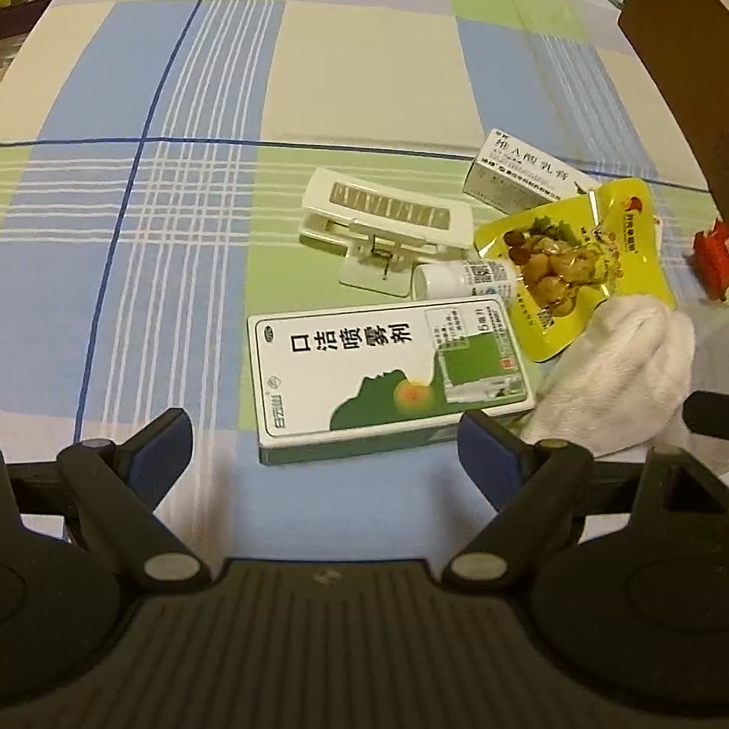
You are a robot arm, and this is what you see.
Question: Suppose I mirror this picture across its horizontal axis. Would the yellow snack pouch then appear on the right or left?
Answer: right

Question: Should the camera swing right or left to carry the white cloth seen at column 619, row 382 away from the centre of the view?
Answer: left

